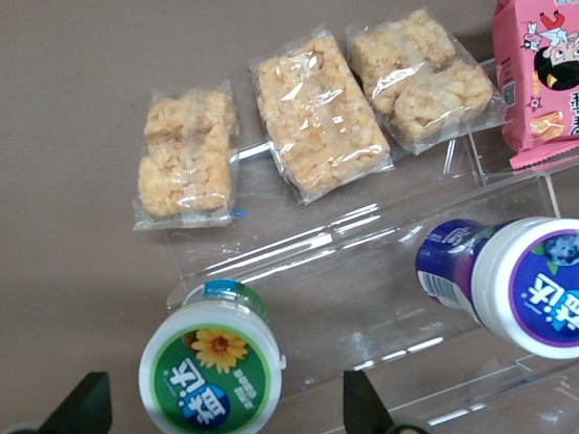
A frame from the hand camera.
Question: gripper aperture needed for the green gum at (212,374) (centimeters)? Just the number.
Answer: 5.6

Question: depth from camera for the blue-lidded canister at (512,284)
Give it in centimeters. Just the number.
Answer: 15.3

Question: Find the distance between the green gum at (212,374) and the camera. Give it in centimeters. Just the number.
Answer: 15.3

